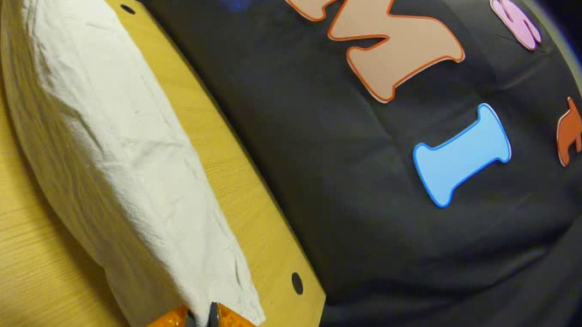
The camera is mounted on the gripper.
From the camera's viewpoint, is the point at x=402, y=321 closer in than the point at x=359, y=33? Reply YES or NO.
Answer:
NO
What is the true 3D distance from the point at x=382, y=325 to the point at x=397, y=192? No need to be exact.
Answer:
0.49 m
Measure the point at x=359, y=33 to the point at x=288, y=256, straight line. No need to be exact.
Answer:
0.59 m
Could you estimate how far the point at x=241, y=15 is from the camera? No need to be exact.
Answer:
0.60 m
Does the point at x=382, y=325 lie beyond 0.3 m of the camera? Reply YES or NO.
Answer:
YES
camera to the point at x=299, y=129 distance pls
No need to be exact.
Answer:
0.63 m
